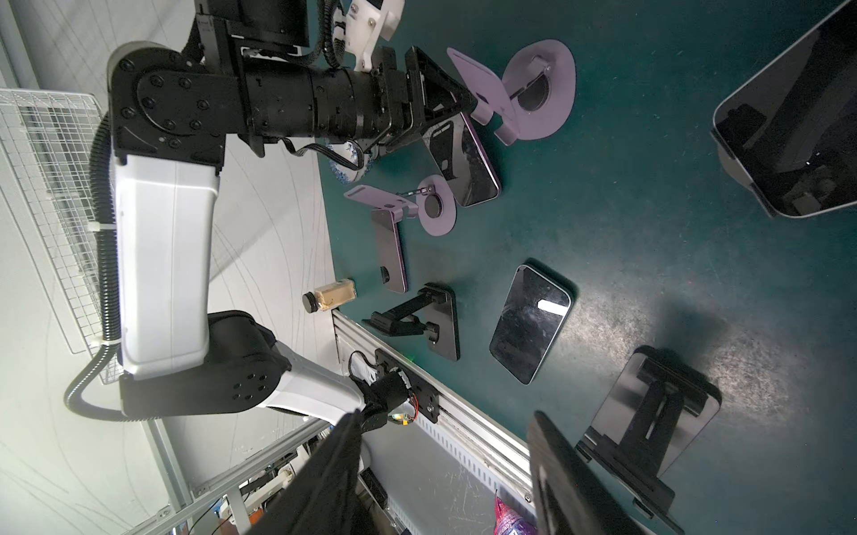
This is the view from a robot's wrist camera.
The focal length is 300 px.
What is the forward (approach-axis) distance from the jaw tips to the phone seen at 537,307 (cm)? About 23.4cm.
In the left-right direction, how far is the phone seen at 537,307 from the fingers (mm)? Right by 114mm.
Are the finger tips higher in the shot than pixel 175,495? Yes.
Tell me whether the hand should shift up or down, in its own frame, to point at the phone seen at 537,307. Down.
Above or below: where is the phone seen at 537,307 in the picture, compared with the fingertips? Above.
